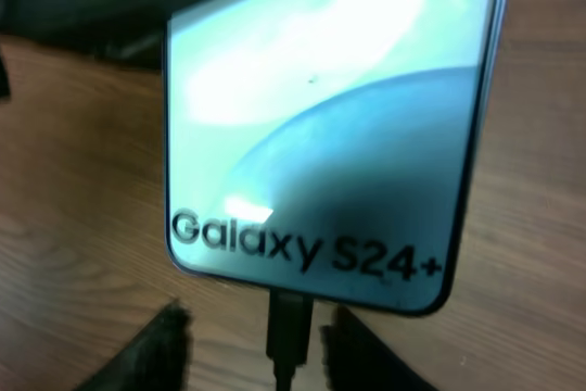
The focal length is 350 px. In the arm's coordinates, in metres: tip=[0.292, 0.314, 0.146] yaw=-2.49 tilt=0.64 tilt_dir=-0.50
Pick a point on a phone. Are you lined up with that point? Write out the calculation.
Phone: pixel (327, 90)
Spot straight below the gripper: (329, 276)
Gap right in the picture ≈ 0.021 m
Gap up in the picture ≈ 0.053 m
Picture right, in the arm's axes = (cos(yaw), sin(yaw)) = (cos(-2.49), sin(-2.49)) = (-0.795, -0.606)
Picture up, in the arm's axes = (-sin(yaw), cos(yaw)) = (0.606, -0.795)
Move = gap right × picture right + gap up × picture up = 0.021 × (-0.795, -0.606) + 0.053 × (0.606, -0.795) = (0.015, -0.055) m
Goal = tip + move = (0.292, 0.314) + (0.015, -0.055) = (0.307, 0.259) m
Distance to move = √(0.015² + (-0.055)²) = 0.057 m
Lined up (within 0.02 m)? 0.057 ≥ 0.02, so no
